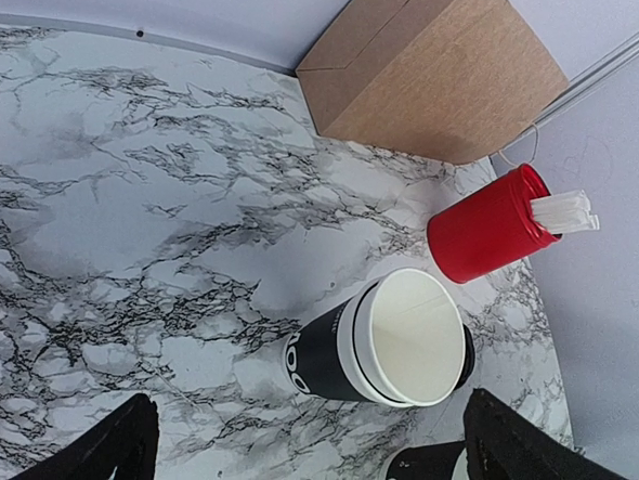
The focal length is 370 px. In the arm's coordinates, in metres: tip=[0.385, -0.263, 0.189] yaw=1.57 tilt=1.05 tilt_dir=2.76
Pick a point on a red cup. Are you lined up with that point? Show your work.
Red cup: pixel (488, 230)
Where the gripper would land if lowered straight down: (173, 408)
Gap right in the picture ≈ 0.310 m
Gap up in the picture ≈ 0.189 m
Picture right, in the arm's axes = (cos(yaw), sin(yaw)) = (cos(1.57), sin(1.57)) = (0.001, 1.000)
Picture up, in the arm's axes = (-sin(yaw), cos(yaw)) = (-1.000, 0.001)
Move = gap right · picture right + gap up · picture up = 0.310 · (0.001, 1.000) + 0.189 · (-1.000, 0.001) = (-0.189, 0.310) m
Target = tip + move = (0.385, -0.263) + (-0.189, 0.310) = (0.196, 0.047) m
Length of the move = √((-0.189)² + 0.310²) = 0.363 m
Lined up (within 0.02 m)? 0.363 ≥ 0.02, so no
